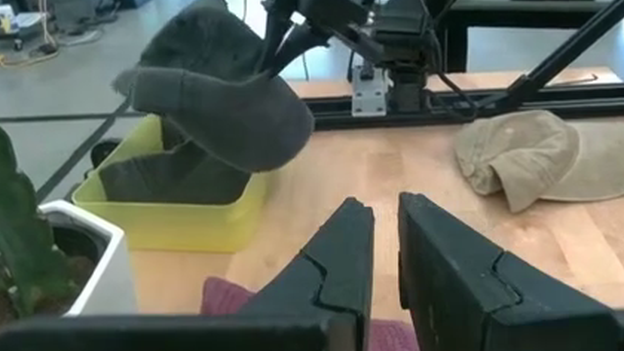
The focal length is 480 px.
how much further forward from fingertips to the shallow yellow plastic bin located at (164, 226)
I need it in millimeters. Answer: 325 mm
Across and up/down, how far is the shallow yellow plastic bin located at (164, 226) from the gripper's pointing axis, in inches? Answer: left 7.3 in / down 8.3 in
